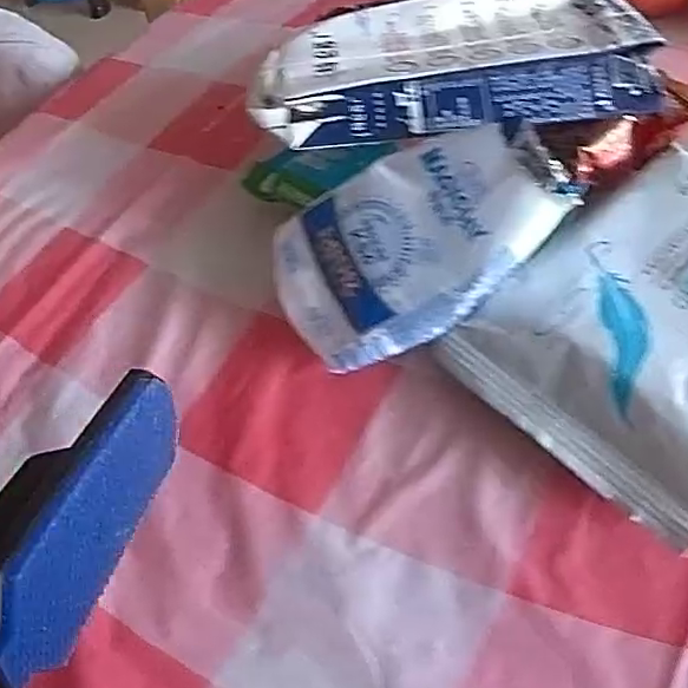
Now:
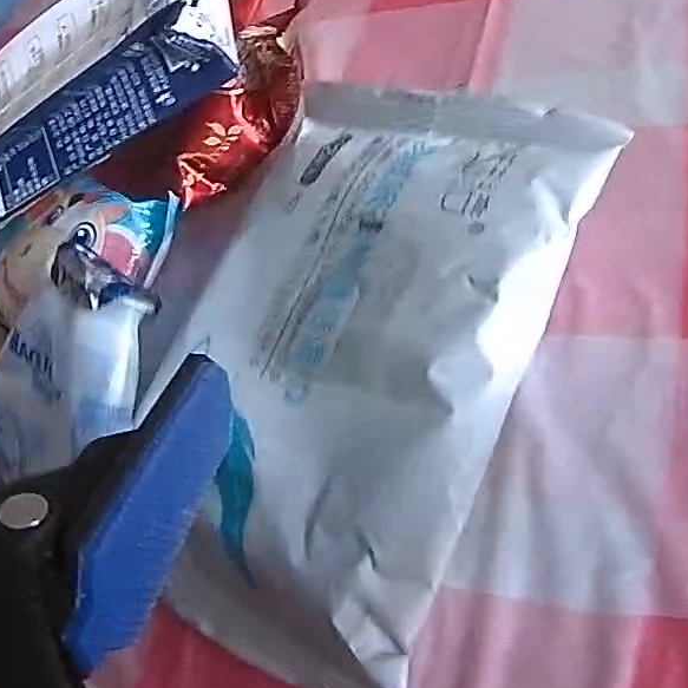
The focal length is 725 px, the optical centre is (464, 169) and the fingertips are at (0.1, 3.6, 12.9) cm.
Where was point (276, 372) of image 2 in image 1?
[666, 284]
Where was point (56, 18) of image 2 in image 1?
out of view
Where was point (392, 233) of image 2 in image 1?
out of view
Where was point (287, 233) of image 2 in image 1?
[679, 207]
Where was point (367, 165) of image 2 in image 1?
out of view
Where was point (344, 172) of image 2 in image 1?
out of view
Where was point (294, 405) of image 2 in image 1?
[680, 308]
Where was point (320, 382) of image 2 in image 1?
out of view
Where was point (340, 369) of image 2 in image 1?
out of view
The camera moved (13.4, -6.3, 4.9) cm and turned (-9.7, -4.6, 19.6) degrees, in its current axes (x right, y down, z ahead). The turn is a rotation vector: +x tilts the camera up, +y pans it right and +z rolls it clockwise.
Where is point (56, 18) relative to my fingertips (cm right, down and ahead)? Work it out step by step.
In image 1: out of view, so can't triangulate
Estimated depth ≈ 20.5 cm
Right of the camera ≈ -13.3 cm
Down from the camera ≈ -4.9 cm
From the fingertips = (right, down, depth) − fingertips = (-13.3, -4.9, 20.5) − (0.1, 3.6, 12.9) = (-13.4, -8.5, 7.6) cm
Between the fingers? no
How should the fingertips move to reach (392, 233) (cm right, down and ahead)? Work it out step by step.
In image 1: out of view, so can't triangulate
Estimated depth ≈ 16.0 cm
Right of the camera = (x − centre x) × depth ÷ focal length = (392 − 464) × 16.0 ÷ 725 = -1.6 cm
Down from the camera = (y − centre y) × depth ÷ focal length = (233 − 169) × 16.0 ÷ 725 = 1.4 cm
From the fingertips = (right, down, depth) − fingertips = (-1.6, 1.4, 16.0) − (0.1, 3.6, 12.9) = (-1.7, -2.2, 3.1) cm
Between the fingers? no
